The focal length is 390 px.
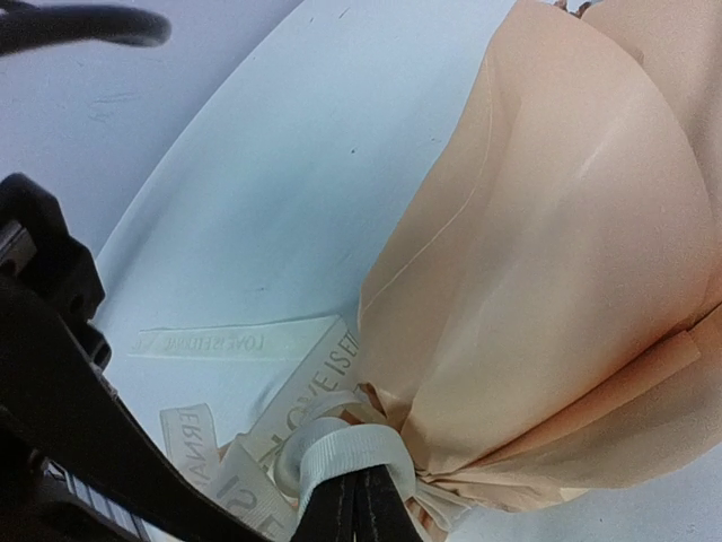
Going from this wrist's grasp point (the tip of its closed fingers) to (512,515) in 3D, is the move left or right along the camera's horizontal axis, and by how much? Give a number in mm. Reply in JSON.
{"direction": "right", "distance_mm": 64}

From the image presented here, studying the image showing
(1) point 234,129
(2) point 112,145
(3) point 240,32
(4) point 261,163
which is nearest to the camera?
(4) point 261,163

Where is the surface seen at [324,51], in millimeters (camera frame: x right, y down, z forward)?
(-32, -244, 383)

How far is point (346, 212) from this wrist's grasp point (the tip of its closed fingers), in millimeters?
182

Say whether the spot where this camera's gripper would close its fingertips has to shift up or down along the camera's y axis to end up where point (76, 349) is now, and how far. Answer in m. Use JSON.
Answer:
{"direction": "up", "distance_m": 0.037}

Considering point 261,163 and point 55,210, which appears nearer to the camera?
point 55,210

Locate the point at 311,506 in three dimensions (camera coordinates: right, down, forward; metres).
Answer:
(-0.008, 0.047, 0.069)

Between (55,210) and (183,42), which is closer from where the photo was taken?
(55,210)

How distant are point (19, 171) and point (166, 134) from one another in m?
0.225

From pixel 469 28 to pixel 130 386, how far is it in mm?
437

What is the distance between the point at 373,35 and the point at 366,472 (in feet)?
1.287

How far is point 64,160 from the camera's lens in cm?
41.5

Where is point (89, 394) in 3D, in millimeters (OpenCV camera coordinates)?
(-47, 22, 57)

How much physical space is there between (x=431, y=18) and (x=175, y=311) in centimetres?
35.7

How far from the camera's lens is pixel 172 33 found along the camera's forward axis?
44.0cm

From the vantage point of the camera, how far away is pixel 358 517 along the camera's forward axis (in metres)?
0.067

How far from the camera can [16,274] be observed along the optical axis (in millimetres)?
63

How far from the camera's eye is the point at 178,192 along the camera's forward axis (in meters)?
0.411

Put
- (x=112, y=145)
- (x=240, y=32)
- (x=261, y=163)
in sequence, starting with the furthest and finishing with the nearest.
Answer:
(x=240, y=32), (x=112, y=145), (x=261, y=163)

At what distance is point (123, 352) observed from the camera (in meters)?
0.336

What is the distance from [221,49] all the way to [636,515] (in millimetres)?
665

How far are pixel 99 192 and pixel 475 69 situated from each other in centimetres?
50.3

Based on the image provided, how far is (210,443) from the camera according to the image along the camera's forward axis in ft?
0.742

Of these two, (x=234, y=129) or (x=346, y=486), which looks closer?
(x=346, y=486)

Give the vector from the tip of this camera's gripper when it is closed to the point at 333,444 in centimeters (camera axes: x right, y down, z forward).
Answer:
(-0.7, -1.0, -0.6)

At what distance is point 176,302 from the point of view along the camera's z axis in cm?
31.7

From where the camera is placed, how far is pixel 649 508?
0.103 meters
